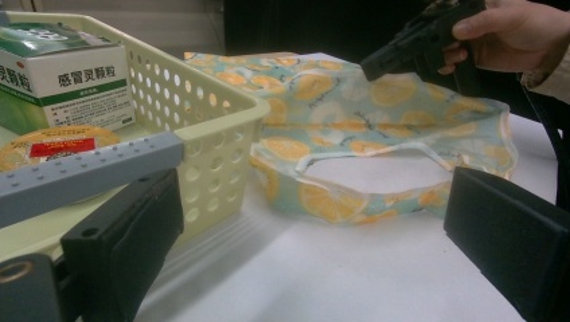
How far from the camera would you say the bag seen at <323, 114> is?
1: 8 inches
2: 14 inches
2: 14 inches
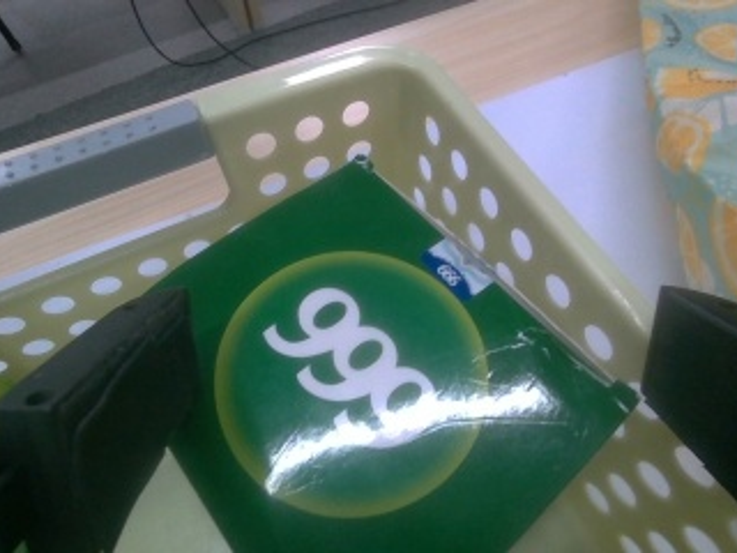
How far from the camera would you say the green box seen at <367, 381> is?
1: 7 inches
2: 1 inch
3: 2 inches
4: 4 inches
4: 4 inches
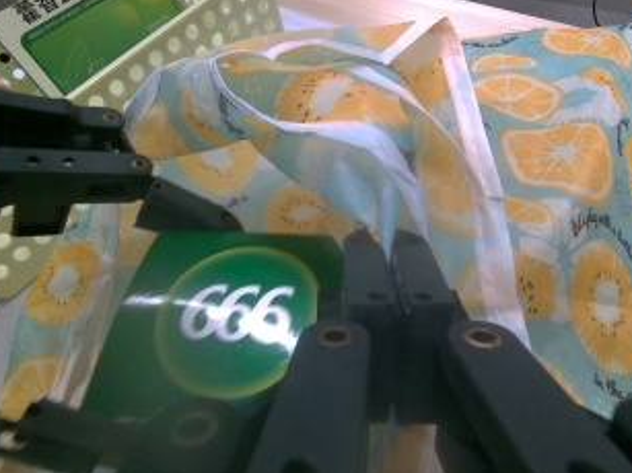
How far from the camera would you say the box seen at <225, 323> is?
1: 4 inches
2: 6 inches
2: 6 inches
